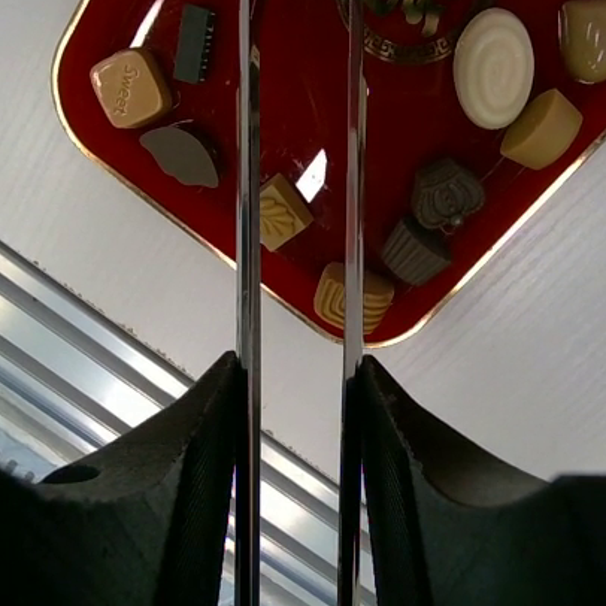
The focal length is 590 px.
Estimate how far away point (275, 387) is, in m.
0.268
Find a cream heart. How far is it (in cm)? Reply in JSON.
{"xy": [603, 27], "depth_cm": 18.6}
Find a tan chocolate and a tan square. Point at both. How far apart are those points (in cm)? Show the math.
Tan chocolate: pixel (130, 84), depth ≈ 21.3 cm
Tan square: pixel (285, 215), depth ≈ 21.9 cm
Offset in the image plane ≈ 7.4 cm
Depth offset = 21.9 - 21.3 = 0.6 cm
Distance = √(offset in the image plane² + depth offset²) = √(7.4² + 0.6²) = 7.4 cm
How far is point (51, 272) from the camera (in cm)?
26.2
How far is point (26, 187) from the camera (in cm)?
24.8
